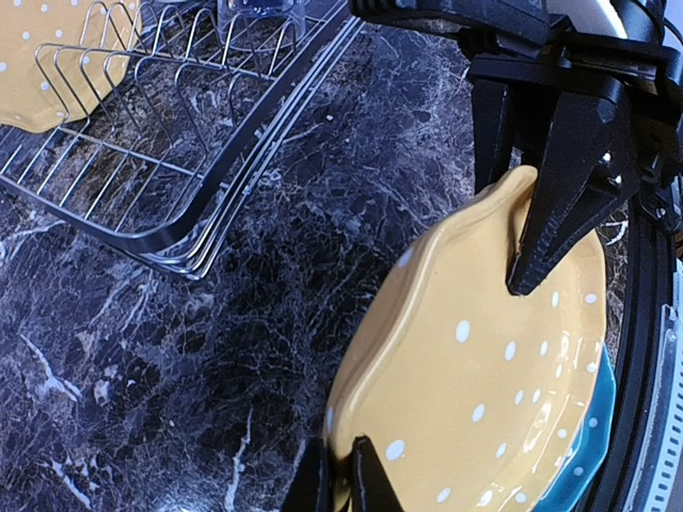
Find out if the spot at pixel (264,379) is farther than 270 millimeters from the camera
no
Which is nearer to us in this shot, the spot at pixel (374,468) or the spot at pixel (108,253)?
the spot at pixel (374,468)
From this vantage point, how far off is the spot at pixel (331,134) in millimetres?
285 millimeters
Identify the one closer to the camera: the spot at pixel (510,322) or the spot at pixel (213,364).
the spot at pixel (510,322)
